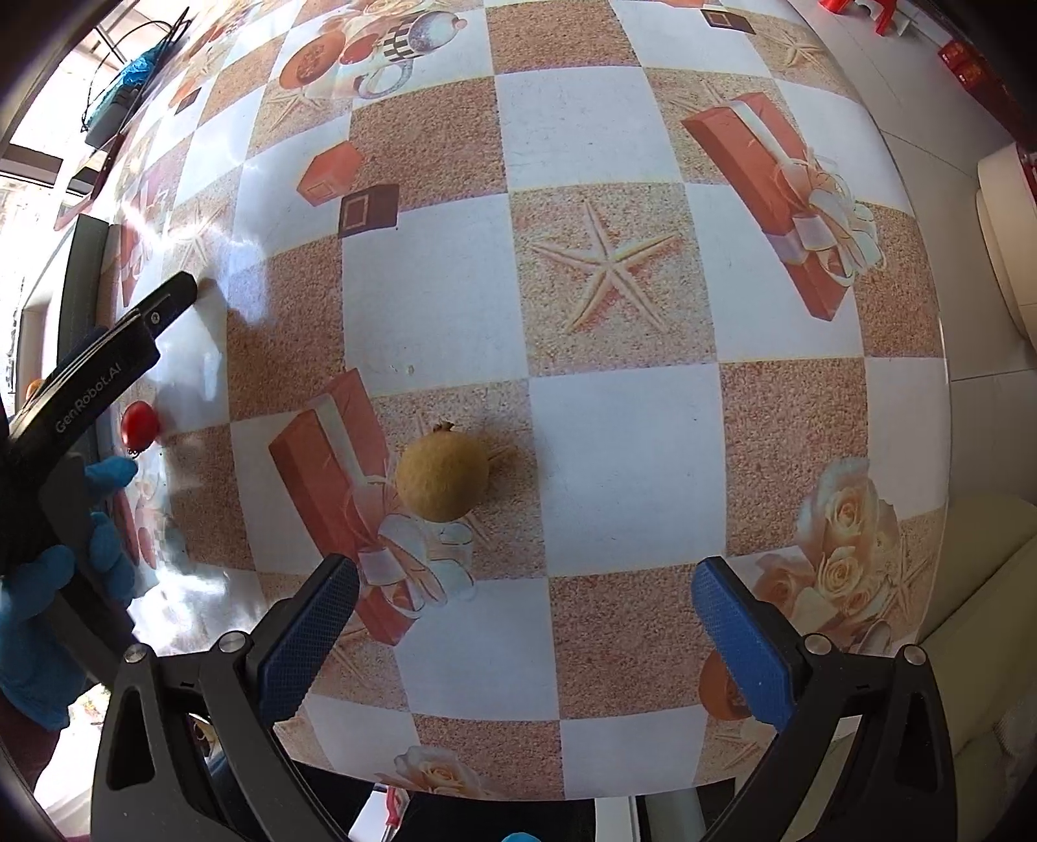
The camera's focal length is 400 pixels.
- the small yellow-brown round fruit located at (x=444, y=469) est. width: 30 mm
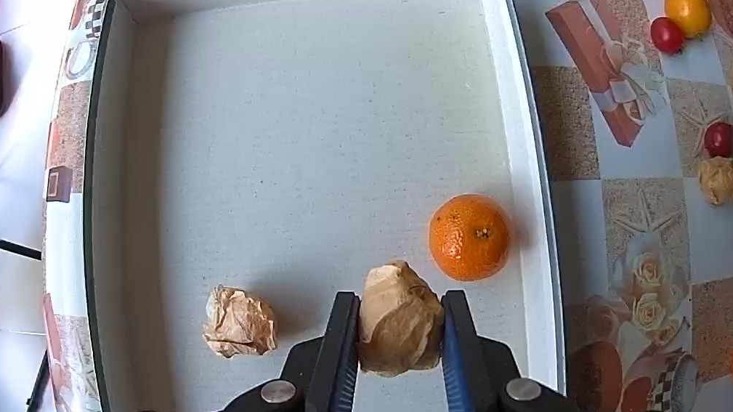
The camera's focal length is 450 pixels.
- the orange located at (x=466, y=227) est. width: 34 mm
